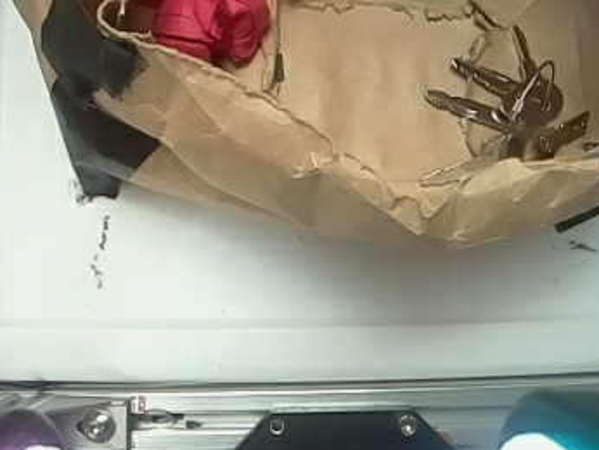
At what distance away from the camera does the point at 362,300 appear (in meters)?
0.283

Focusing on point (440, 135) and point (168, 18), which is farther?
point (440, 135)

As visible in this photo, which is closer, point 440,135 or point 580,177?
point 580,177

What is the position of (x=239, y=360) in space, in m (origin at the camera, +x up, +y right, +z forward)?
(-0.067, -0.029, 0.278)

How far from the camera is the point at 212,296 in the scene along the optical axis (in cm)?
28.1

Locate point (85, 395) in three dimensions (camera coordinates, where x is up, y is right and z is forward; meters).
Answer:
(-0.085, -0.107, 0.276)

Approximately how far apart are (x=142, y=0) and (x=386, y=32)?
0.123m

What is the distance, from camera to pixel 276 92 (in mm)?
288

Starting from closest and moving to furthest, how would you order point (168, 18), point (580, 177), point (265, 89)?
point (580, 177) < point (168, 18) < point (265, 89)

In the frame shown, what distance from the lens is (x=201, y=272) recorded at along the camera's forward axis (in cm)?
28.2

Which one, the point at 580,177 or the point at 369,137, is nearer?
the point at 580,177

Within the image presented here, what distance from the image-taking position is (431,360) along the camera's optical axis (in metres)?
0.281

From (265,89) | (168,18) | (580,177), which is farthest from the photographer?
(265,89)

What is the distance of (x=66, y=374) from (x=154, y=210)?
0.093 metres

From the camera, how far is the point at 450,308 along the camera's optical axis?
284 millimetres

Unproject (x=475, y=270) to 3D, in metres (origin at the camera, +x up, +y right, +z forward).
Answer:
(-0.023, 0.087, 0.286)

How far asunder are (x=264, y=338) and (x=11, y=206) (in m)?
0.146

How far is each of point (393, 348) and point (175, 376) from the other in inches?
4.25

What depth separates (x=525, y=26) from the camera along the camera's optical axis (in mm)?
297

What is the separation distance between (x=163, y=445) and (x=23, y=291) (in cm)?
10.5

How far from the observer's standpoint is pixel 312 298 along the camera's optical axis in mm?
283

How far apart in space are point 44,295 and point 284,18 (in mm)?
186

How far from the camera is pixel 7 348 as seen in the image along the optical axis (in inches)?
10.82
